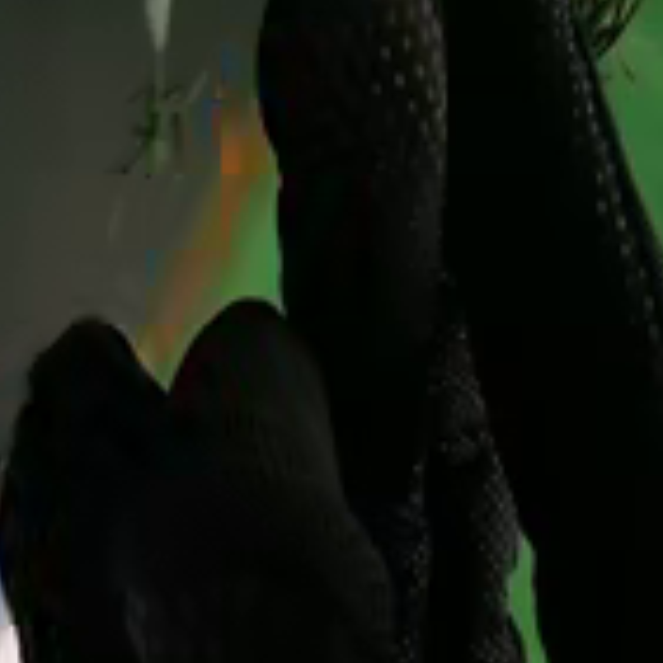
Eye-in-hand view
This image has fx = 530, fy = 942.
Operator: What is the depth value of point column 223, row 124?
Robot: 10.6 in
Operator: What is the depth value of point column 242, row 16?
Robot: 9.8 in
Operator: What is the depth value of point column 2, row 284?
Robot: 6.7 in
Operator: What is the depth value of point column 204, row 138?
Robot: 10.2 in
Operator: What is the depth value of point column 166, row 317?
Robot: 11.6 in
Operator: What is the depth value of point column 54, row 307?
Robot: 7.8 in
